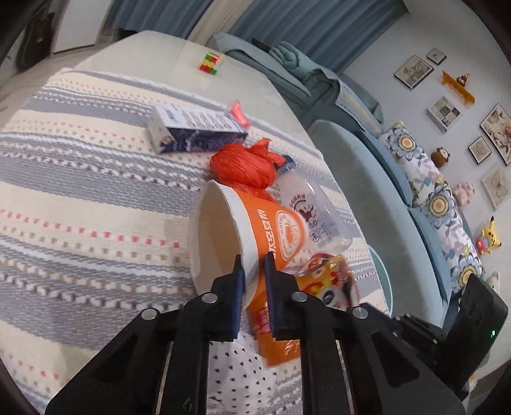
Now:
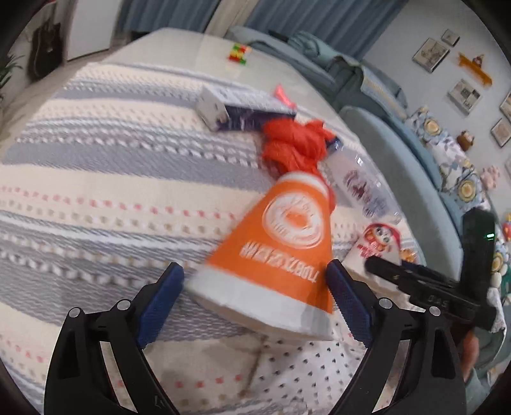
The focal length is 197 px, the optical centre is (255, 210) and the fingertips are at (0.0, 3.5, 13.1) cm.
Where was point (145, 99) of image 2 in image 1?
[102, 115]
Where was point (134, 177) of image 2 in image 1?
[81, 201]
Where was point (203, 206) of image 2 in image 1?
[138, 232]
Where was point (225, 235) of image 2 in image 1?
[156, 261]
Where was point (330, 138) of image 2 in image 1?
[279, 161]
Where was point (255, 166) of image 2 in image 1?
[194, 190]
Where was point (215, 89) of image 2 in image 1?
[164, 109]
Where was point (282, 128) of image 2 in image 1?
[223, 150]
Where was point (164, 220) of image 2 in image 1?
[102, 244]
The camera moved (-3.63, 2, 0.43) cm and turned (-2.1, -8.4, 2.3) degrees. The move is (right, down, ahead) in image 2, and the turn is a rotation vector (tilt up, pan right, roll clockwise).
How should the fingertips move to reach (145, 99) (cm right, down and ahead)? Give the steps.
In image 1: (102, 115)
Lens distortion: large, but it has little effect on this depth
With the camera's turn undone = (102, 115) rotated by (2.1, 8.4, -2.3) degrees = (138, 121)
Shift in y = 121 - 99 = 22 px
Pixels from centre = 121 - 210 = -89 px
Depth = (focal length × move down - pixels from centre × move ahead) / shift = (197 × 2 - (-89) × 0.43) / 22 = (394 - (-38.27)) / 22 = 432.27 / 22 = 19.6 cm
Right of the camera ≈ -14.3 cm
Down from the camera ≈ -14.5 cm
Offset = (right, down, depth) - fingertips = (-14.3, -14.5, 19.6) - (0.0, 3.5, 13.1) = (-14.3, -18.0, 6.5) cm
Would closing now pinch that exact spot? no
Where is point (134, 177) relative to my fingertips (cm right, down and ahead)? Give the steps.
In image 1: (81, 201)
Lens distortion: too large to triangulate
Depth by eye ≈ 13.9 cm
Right of the camera ≈ -10.0 cm
Down from the camera ≈ -2.7 cm
Offset = (right, down, depth) - fingertips = (-10.0, -2.7, 13.9) - (0.0, 3.5, 13.1) = (-10.0, -6.2, 0.8) cm
Would closing now pinch that exact spot? no
